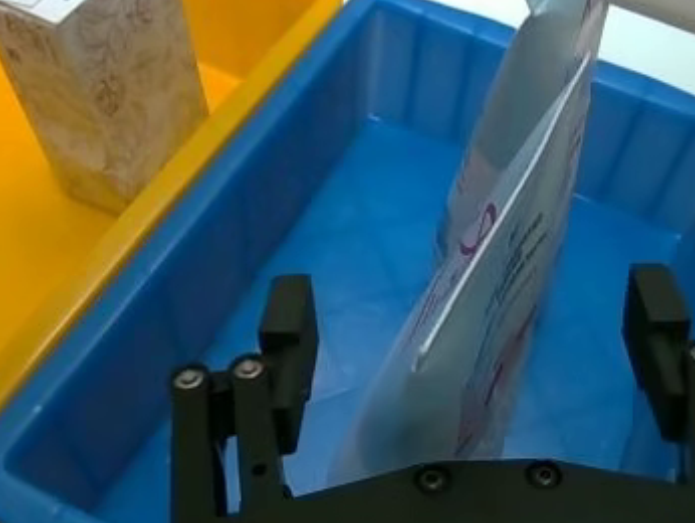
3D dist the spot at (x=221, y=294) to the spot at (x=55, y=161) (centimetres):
9
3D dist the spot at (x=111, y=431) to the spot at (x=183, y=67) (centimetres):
14
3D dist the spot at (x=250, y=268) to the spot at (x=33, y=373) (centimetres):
10
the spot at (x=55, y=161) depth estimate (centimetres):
32
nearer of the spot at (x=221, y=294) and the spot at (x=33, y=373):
spot at (x=33, y=373)
